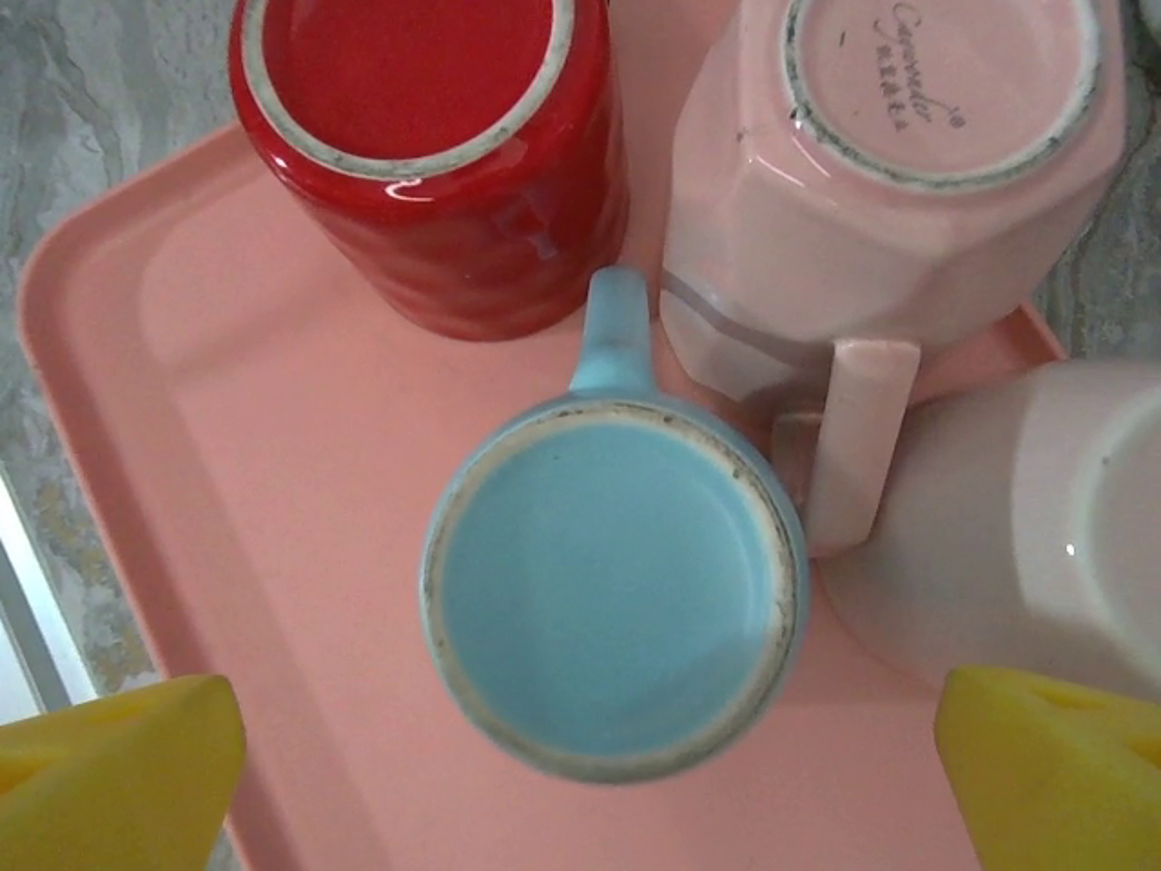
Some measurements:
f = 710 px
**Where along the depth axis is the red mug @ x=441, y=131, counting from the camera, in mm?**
141 mm

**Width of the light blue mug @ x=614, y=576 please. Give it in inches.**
2.2 in

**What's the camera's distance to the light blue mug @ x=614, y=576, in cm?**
10.9 cm

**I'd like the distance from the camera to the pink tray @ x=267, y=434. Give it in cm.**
22.1 cm

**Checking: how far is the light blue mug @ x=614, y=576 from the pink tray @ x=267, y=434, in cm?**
15.4 cm

